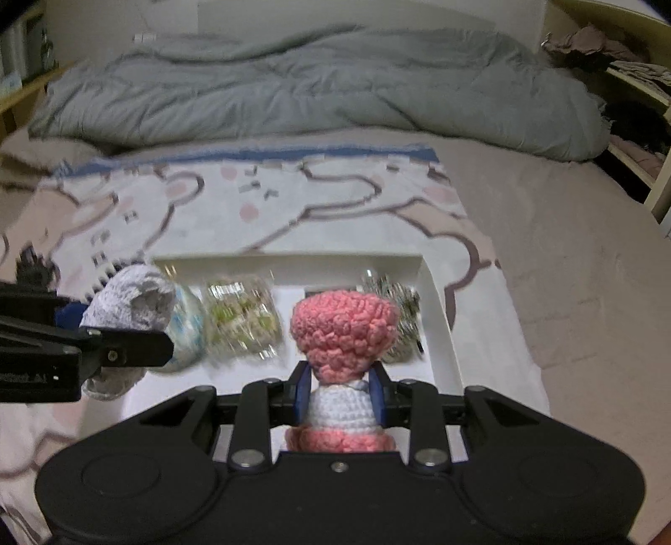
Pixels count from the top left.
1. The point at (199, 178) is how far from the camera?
50.0 cm
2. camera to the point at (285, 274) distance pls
34.0 cm
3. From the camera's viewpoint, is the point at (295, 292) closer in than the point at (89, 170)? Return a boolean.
True
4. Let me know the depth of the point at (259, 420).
7.6 cm
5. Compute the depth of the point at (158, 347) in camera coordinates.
12.3 cm
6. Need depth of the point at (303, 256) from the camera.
32.8 cm
